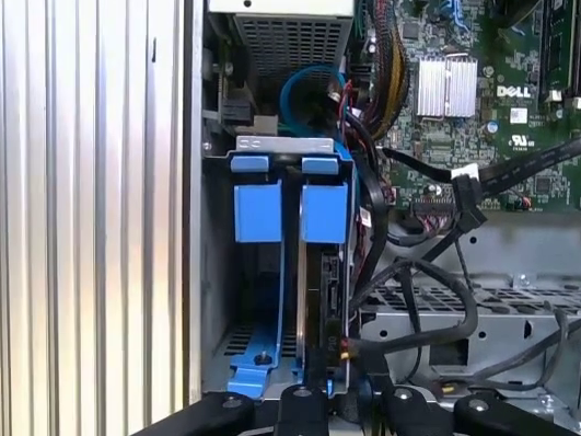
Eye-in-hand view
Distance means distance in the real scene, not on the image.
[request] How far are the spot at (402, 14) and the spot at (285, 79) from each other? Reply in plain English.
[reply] Straight-line distance, the spot at (402, 14) to the spot at (285, 79): 118 mm.
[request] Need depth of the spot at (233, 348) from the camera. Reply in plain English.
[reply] The spot at (233, 348) is at a depth of 252 mm.
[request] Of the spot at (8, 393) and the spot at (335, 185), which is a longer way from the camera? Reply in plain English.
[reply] From the camera's viewpoint, the farther of the spot at (8, 393) and the spot at (335, 185) is the spot at (8, 393).
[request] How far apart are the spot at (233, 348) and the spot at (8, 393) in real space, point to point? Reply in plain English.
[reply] The straight-line distance between the spot at (233, 348) and the spot at (8, 393) is 241 mm.
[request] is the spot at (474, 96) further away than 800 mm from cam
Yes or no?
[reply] No
